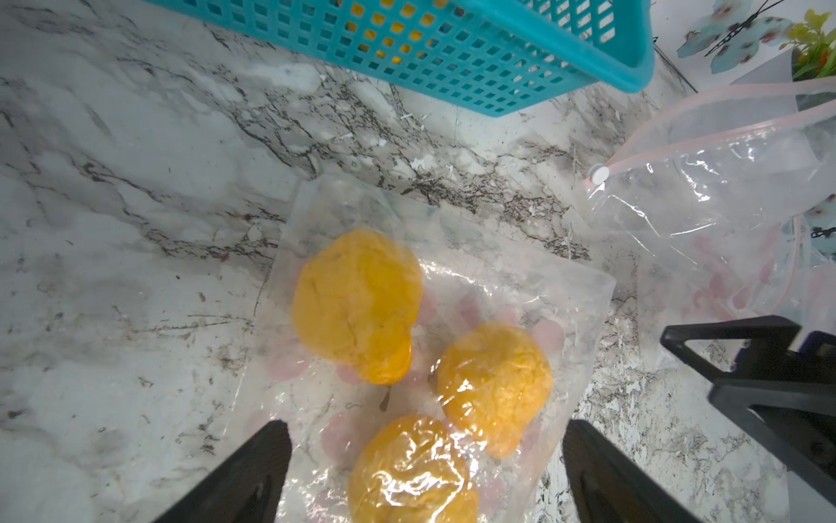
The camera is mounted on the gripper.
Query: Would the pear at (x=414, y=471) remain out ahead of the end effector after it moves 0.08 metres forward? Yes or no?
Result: No
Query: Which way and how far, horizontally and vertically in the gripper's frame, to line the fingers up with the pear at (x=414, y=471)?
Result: Left: 0.004 metres, then down: 0.074 metres
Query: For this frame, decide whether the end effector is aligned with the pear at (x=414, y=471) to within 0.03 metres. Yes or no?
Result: No
